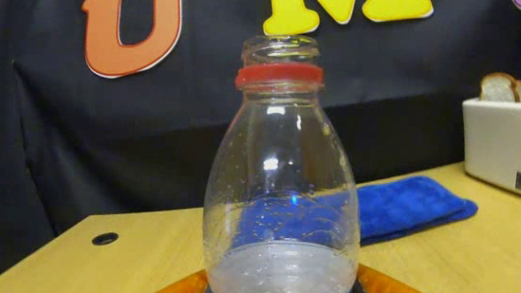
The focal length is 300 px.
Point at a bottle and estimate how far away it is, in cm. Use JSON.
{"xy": [280, 203], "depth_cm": 9.0}
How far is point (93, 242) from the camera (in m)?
0.417
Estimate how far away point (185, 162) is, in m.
0.567
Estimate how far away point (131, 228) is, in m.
0.472
